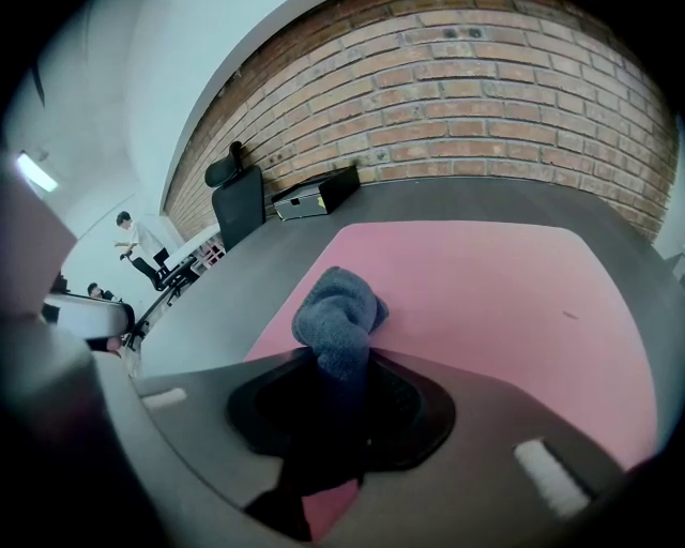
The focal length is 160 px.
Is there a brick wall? Yes, there is a brick wall behind the table.
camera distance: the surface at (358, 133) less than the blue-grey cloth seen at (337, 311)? Nope.
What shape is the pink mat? The pink mat looks like a rectangle with rounded corners.
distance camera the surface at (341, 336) Depth: 84 mm.
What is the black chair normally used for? Sitting at a desk.
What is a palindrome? A palindrome is a word or phrase that reads the same forwards and backwards.
